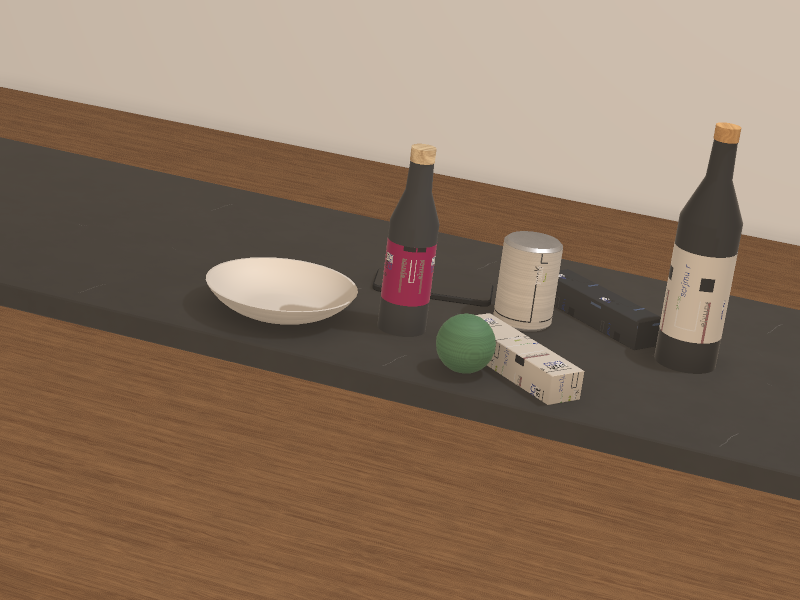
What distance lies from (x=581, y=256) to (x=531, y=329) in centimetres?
310.3

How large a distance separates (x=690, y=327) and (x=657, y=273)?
10.246ft

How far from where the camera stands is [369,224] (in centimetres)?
258.1

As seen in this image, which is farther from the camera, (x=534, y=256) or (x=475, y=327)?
(x=534, y=256)

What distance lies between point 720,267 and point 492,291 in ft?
1.113

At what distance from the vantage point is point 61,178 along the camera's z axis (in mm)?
2614

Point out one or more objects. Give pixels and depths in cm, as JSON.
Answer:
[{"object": "bottle", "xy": [411, 251], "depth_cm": 215.1}]

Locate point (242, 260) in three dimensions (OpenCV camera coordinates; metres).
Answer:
(-0.199, -0.050, 2.274)

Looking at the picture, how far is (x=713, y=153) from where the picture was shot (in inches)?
83.53

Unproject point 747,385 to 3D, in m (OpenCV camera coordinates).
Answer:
(0.418, 0.103, 2.172)

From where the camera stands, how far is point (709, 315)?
7.091 ft

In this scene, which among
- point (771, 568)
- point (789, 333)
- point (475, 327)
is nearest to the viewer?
point (475, 327)

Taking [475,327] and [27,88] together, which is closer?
[475,327]

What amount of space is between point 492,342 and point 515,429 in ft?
0.356

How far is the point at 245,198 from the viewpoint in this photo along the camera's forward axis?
2.627 metres

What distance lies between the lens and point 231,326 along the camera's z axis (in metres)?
2.156

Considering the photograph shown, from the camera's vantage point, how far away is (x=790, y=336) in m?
2.349

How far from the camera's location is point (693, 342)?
2172mm
